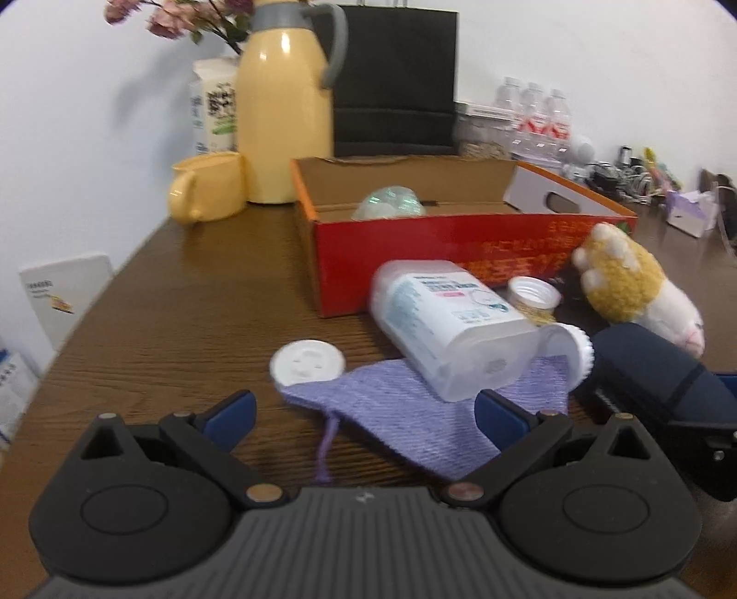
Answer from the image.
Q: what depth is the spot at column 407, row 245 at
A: 0.215m.
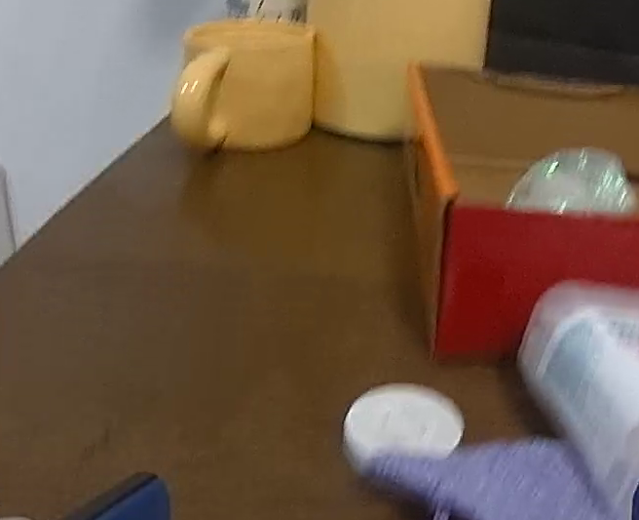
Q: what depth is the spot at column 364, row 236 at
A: 0.393m.
